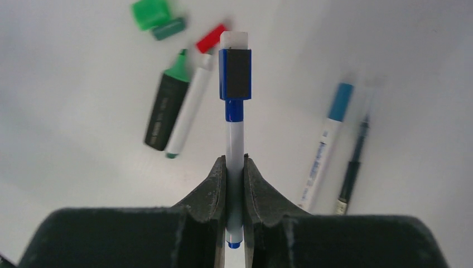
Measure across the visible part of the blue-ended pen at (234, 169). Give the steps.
Actual size ≈ 10.1 cm
Opposite edges: (234, 32), (234, 248)
Apparent size = 248 - 32 = 216 px
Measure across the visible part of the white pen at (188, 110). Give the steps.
Actual size ≈ 11.1 cm
Opposite edges: (170, 158), (212, 49)
Apparent size = sqrt((212 - 170)^2 + (158 - 49)^2) = 117 px
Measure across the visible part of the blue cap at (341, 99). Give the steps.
Actual size ≈ 3.1 cm
Opposite edges: (334, 120), (347, 83)
Apparent size = sqrt((347 - 334)^2 + (120 - 83)^2) = 39 px
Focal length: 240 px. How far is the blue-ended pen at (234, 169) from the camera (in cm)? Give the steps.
Distance = focal length * actual size / apparent size = 240 * 10.1 / 216 = 11.2 cm
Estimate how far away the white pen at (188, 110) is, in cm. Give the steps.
Distance = focal length * actual size / apparent size = 240 * 11.1 / 117 = 22.8 cm
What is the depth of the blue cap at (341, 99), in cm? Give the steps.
Distance = focal length * actual size / apparent size = 240 * 3.1 / 39 = 19.1 cm
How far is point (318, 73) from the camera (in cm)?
20.3
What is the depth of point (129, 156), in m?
0.26
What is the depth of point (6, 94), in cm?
28.4
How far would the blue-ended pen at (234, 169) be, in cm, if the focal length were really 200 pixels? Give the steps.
Distance = focal length * actual size / apparent size = 200 * 10.1 / 216 = 9.4 cm
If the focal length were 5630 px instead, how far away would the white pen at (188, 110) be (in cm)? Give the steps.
Distance = focal length * actual size / apparent size = 5630 * 11.1 / 117 = 534.1 cm
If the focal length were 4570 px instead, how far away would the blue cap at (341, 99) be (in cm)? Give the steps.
Distance = focal length * actual size / apparent size = 4570 * 3.1 / 39 = 363.3 cm
